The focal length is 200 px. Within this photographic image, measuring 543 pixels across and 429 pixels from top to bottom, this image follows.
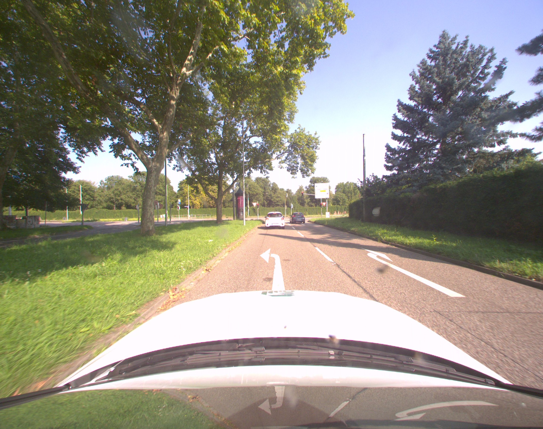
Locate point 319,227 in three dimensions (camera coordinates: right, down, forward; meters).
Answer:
(4.29, 1.33, 19.60)

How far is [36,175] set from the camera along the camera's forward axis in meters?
24.1

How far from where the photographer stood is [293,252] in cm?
756

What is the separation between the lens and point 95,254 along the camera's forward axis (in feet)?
19.5

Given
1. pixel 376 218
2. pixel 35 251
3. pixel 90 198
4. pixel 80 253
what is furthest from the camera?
pixel 90 198

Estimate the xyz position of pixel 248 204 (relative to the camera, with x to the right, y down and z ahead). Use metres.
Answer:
(-8.82, -2.78, 68.08)

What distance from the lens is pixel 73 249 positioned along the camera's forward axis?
6.81 metres

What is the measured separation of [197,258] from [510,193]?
11.1 meters

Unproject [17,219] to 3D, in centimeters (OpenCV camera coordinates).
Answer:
(-2828, 68, 2225)

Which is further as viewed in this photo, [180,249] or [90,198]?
[90,198]

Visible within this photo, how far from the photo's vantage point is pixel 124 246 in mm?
7450

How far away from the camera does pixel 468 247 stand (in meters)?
6.44

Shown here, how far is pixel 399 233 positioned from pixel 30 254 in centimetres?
1467

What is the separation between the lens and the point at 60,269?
4.50m

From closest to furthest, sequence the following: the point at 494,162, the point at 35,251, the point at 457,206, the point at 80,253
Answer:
the point at 80,253, the point at 35,251, the point at 457,206, the point at 494,162

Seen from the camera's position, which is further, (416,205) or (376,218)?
(376,218)

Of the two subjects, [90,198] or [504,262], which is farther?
[90,198]

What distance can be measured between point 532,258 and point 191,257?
29.0ft

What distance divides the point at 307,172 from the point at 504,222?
715 inches

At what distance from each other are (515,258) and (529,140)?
837 cm

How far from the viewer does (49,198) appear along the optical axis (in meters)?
22.8

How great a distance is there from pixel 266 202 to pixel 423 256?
227 feet

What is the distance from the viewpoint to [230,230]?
1351cm
